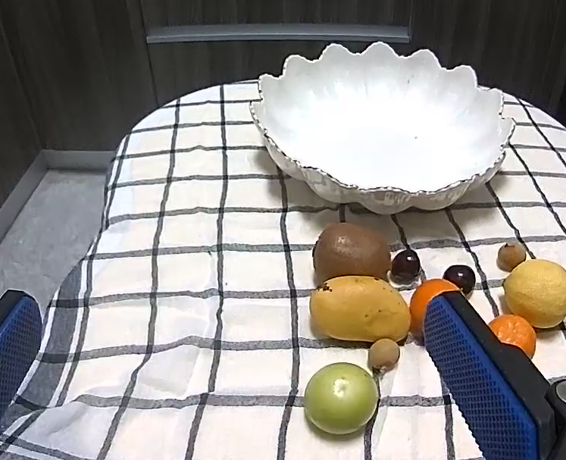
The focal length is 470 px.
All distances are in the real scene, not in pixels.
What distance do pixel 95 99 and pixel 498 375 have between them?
1174 millimetres

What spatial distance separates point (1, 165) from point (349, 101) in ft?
3.00

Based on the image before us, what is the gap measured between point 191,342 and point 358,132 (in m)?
0.32

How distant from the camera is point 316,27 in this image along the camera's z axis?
925mm

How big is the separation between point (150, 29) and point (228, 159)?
1.990 feet

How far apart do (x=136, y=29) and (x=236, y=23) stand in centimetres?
23.2

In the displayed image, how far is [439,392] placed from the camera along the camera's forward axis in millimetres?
317

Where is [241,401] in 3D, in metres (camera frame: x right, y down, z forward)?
(-0.027, 0.122, 0.315)

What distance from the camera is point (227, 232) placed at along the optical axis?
1.438ft

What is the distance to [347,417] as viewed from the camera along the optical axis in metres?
0.27

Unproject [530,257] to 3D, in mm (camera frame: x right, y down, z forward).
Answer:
(237, 33, 403)

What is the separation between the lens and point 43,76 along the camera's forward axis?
3.370 ft

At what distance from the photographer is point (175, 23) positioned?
931 millimetres

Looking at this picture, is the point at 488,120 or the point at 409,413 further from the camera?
the point at 488,120

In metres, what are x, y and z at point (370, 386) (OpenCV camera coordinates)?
(0.057, 0.101, 0.284)

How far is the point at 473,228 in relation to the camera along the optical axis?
1.428 feet

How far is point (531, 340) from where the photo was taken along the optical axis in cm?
30.5

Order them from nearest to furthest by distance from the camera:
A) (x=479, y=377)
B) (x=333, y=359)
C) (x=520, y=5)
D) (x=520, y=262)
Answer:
(x=479, y=377) < (x=333, y=359) < (x=520, y=262) < (x=520, y=5)

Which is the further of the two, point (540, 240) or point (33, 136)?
point (33, 136)

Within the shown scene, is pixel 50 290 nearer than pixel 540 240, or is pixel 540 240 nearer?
pixel 540 240

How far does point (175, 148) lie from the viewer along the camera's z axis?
534 mm

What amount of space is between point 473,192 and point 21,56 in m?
1.08

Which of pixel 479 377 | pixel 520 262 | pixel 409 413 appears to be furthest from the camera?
pixel 520 262
